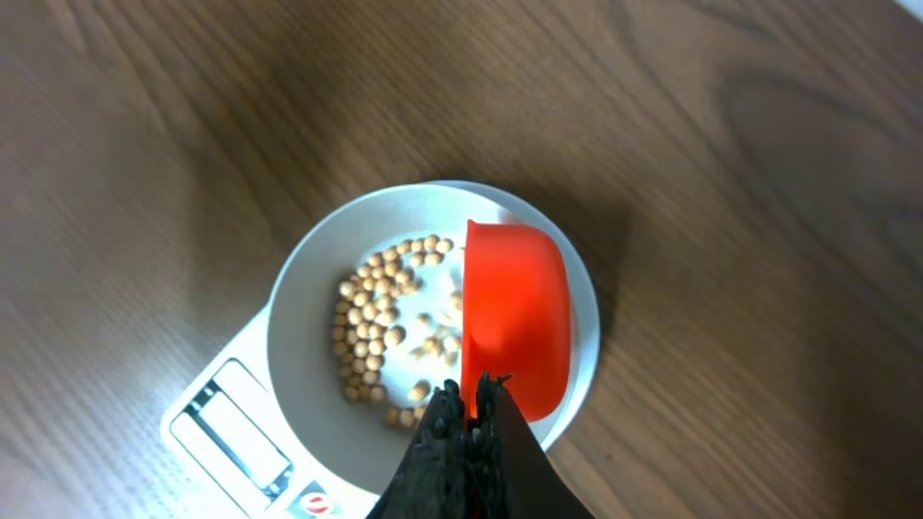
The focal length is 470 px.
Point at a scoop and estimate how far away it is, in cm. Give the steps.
Pixel: (517, 300)
Edges: (464, 319), (570, 323)
Apparent size = sqrt((570 - 464)^2 + (323 - 319)^2) = 106 px
Actual size ≈ 2.9 cm
Distance = focal length * actual size / apparent size = 470 * 2.9 / 106 = 12.9 cm
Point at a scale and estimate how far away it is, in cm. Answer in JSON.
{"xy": [225, 433], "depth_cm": 24.0}
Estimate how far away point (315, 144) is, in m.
0.272
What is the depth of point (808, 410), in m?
0.252
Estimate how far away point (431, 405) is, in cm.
8.3
